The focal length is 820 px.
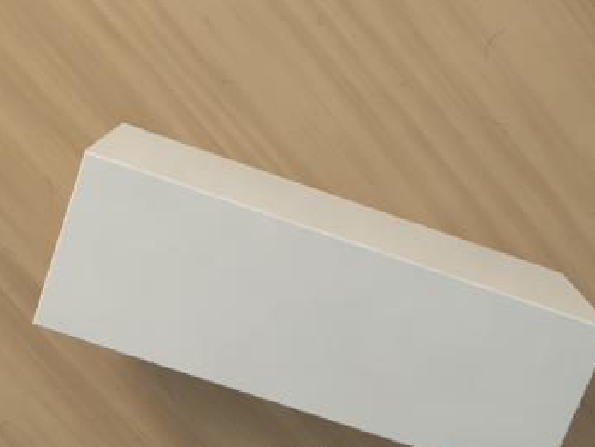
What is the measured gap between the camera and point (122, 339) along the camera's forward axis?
0.728ft

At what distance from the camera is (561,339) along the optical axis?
22.1 cm

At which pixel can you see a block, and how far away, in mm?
[320, 305], 219 mm

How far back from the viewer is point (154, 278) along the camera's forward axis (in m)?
0.22

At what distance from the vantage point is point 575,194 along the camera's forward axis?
0.26 metres
